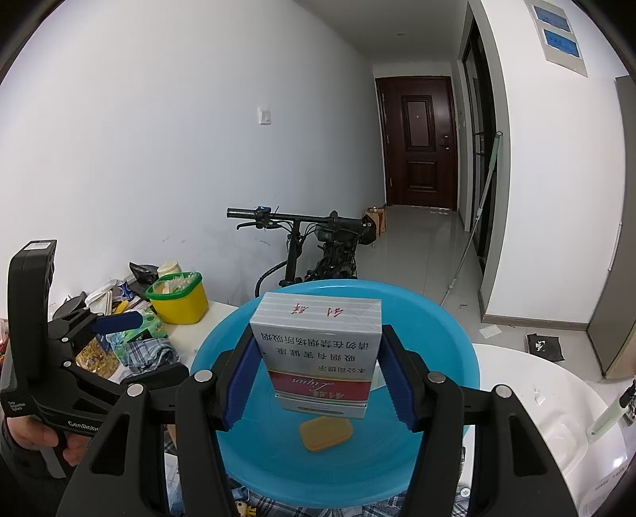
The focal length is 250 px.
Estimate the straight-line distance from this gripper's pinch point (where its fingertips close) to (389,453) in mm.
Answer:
215

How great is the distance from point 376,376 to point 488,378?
18.9 centimetres

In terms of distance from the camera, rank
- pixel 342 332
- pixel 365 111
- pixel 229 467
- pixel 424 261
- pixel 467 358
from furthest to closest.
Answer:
pixel 365 111 > pixel 424 261 > pixel 467 358 > pixel 229 467 > pixel 342 332

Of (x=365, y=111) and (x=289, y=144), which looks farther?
(x=365, y=111)

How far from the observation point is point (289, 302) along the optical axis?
111 millimetres

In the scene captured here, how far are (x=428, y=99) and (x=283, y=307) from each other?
406.7 cm

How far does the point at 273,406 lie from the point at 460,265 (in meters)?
1.647

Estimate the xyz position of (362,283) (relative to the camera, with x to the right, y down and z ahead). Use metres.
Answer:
(0.075, 0.031, 0.405)

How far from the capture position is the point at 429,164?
3.321 m

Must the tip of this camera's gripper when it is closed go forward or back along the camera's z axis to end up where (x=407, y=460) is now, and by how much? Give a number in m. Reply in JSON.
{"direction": "forward", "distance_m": 0.024}

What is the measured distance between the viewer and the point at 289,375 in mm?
119

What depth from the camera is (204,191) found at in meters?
0.892

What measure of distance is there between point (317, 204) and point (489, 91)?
1880 mm

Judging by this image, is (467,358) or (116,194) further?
(116,194)

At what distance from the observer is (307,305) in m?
0.109

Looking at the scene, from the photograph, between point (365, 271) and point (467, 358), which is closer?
point (467, 358)

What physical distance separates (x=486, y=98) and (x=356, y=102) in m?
1.471

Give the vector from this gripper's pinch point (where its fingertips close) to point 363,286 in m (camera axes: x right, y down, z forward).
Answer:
(0.074, -0.002, 0.268)

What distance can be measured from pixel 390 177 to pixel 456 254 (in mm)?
2011

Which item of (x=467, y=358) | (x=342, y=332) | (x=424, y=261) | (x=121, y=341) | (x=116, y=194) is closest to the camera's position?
(x=342, y=332)

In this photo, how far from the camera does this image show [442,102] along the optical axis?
271.7 cm

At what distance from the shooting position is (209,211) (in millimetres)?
938

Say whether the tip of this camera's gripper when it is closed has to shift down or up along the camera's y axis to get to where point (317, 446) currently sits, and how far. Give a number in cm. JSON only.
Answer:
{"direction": "down", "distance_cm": 17.8}

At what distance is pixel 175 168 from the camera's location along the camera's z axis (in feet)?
2.430

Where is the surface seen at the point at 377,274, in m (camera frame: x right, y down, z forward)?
(0.520, 0.080, 2.097)

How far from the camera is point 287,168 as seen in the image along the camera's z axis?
4.572ft

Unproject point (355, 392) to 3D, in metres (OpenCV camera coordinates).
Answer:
(0.021, 0.070, 0.120)
